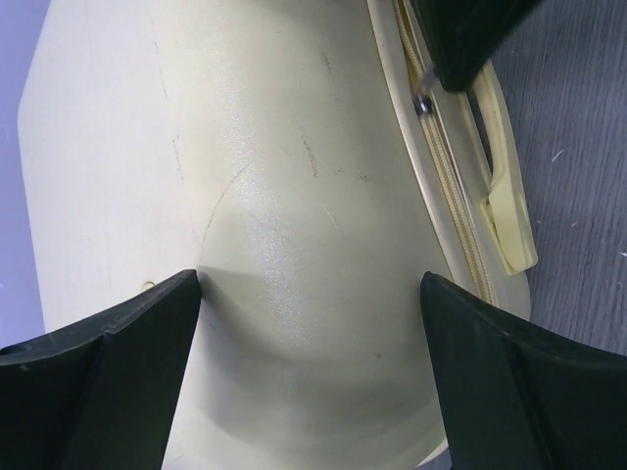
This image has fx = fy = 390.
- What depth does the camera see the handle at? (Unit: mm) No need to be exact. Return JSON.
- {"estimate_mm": 211}
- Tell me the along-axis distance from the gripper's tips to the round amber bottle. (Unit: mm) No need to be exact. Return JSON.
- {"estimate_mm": null}
